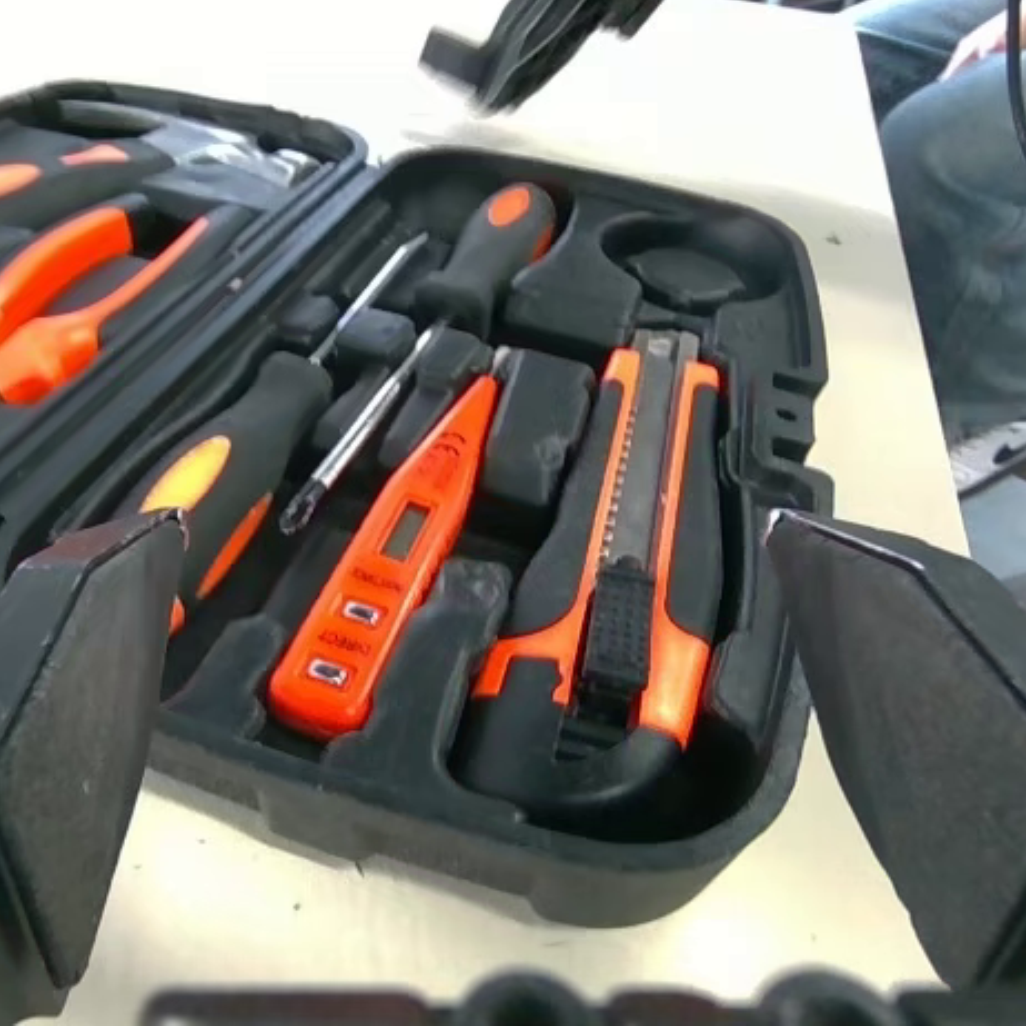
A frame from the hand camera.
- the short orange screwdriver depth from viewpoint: 16.6 centimeters
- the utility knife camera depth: 17.4 centimeters
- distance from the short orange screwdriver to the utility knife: 5.1 centimeters
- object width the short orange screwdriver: 1.8 centimeters
